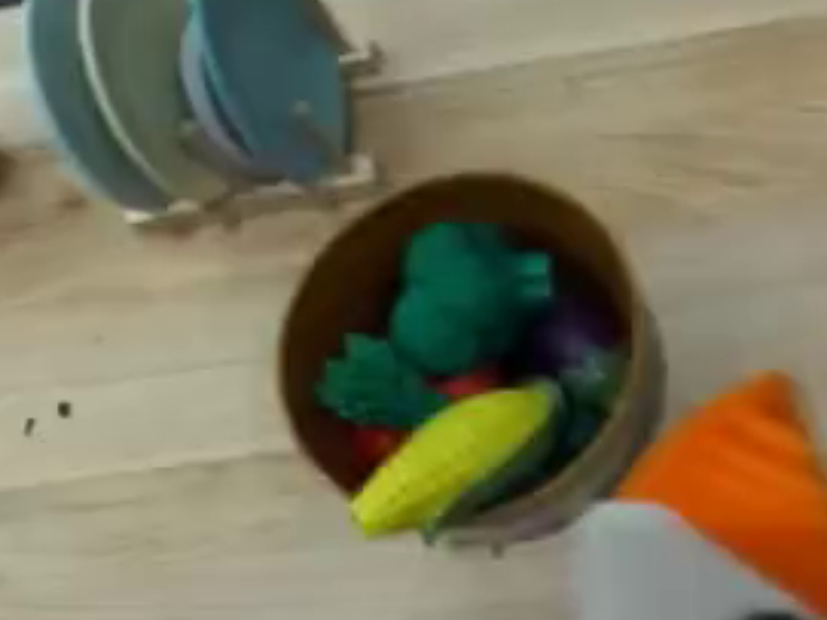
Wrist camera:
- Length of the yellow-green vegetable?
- 0.087 m
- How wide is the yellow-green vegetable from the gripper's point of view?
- 0.030 m
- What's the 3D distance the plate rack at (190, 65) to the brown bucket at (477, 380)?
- 0.187 m
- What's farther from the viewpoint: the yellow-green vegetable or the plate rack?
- The plate rack
